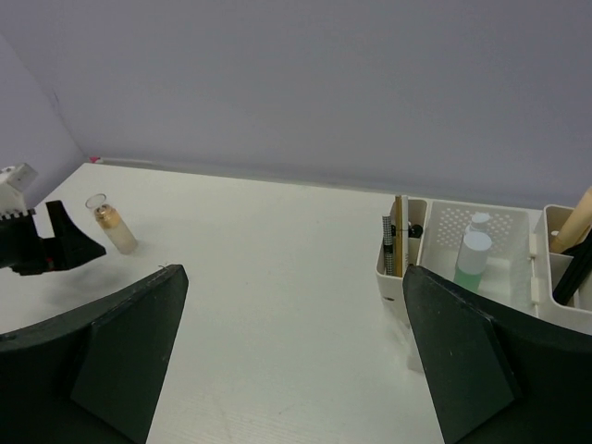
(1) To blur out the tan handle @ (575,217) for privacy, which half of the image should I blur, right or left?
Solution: right
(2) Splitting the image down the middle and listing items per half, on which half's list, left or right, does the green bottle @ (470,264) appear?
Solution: right
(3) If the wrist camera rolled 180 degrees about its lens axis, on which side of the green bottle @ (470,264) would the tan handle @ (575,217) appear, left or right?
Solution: left
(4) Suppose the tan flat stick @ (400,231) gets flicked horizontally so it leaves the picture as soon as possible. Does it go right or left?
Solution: right
